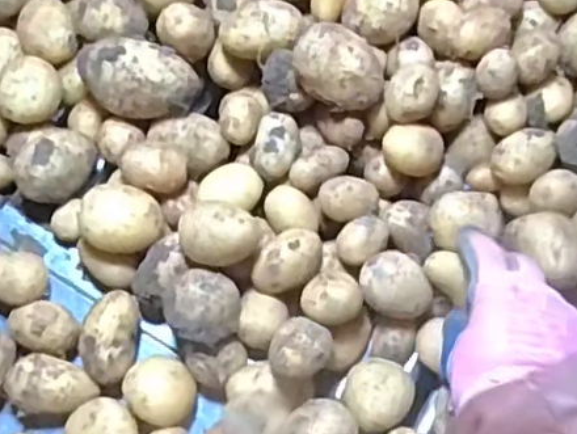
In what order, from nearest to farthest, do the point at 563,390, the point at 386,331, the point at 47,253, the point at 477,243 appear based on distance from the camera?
1. the point at 563,390
2. the point at 477,243
3. the point at 386,331
4. the point at 47,253

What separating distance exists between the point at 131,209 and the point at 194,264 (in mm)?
56

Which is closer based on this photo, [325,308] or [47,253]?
[325,308]

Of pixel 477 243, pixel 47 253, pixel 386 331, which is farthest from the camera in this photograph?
pixel 47 253

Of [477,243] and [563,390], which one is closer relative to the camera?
[563,390]

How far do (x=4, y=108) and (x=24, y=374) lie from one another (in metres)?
0.19

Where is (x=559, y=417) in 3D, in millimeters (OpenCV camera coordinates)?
(125, 93, 347)

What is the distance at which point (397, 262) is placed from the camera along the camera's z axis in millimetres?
508

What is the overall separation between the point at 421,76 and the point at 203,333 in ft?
0.74

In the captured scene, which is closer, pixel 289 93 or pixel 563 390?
pixel 563 390

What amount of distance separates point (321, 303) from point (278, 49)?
0.18 metres

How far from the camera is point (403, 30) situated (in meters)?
0.55

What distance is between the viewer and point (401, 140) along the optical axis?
0.53 meters

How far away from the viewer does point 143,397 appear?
50.8 centimetres

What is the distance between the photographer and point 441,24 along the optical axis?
55.6 centimetres

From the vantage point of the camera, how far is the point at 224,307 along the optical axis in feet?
1.66

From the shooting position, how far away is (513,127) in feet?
1.80

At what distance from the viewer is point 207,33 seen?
1.885 feet

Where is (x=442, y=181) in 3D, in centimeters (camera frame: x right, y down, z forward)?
(11.3, -2.6, 55.7)

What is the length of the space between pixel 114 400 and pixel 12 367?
7.3 centimetres

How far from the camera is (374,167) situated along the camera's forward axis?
0.55 meters

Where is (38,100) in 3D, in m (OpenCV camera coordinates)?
(-0.182, -0.085, 0.576)

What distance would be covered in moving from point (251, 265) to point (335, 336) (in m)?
0.08
